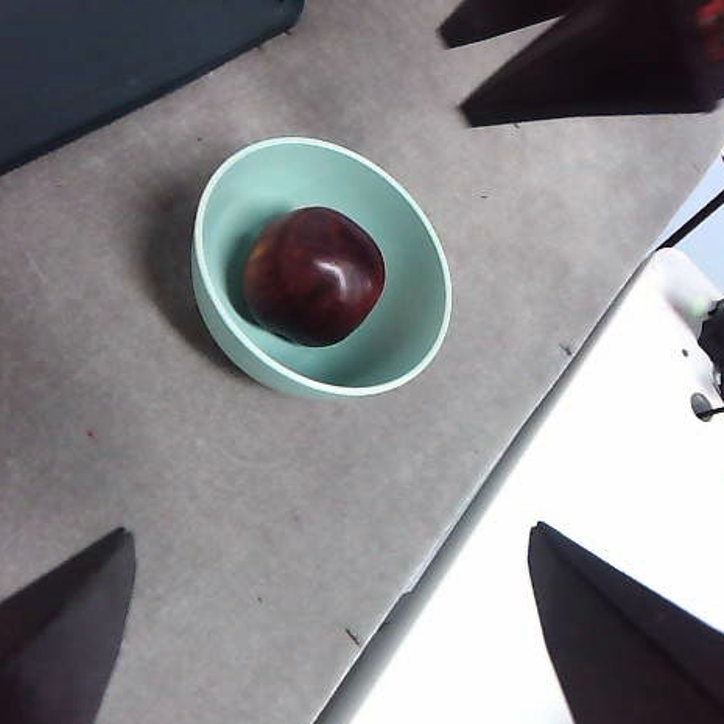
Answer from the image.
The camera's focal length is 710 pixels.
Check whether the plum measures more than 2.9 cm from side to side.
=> yes
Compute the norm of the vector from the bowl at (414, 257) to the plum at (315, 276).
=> 6.4 cm
